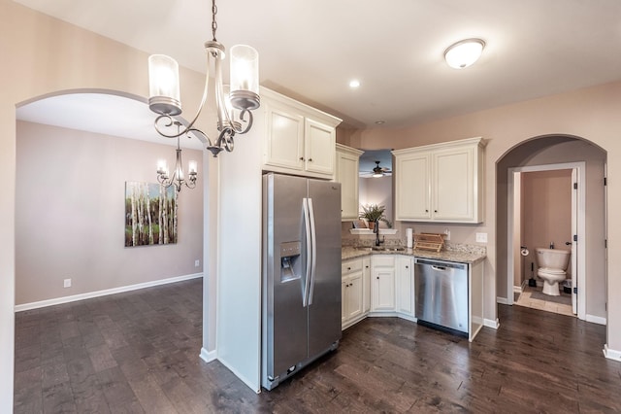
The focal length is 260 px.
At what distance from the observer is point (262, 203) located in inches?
89.2

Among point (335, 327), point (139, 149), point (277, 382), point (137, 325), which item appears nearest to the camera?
point (277, 382)

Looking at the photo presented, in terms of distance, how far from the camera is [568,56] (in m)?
2.30

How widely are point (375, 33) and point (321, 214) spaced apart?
157 cm

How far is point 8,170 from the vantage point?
1.66m

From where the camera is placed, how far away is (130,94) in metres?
2.13

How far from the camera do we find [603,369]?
2.47 metres

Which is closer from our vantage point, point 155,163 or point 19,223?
point 19,223

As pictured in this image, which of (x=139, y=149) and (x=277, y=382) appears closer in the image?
(x=277, y=382)

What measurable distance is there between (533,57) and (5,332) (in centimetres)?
443

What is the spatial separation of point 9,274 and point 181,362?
1.63 m

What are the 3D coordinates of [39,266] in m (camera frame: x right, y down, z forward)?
(-4.29, 0.94, 4.16)

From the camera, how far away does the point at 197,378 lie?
7.82ft

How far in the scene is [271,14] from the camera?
181cm

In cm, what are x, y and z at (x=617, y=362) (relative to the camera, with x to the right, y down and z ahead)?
(302, 153, 258)

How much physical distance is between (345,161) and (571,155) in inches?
124

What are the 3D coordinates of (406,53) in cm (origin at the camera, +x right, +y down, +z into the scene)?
(82, -132, 227)

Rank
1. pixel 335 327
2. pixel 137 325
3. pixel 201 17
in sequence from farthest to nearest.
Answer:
1. pixel 137 325
2. pixel 335 327
3. pixel 201 17

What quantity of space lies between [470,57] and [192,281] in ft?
19.5

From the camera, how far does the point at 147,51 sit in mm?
2234

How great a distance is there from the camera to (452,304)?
3.14 meters

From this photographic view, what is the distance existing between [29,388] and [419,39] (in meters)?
4.33

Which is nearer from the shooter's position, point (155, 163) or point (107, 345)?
point (107, 345)
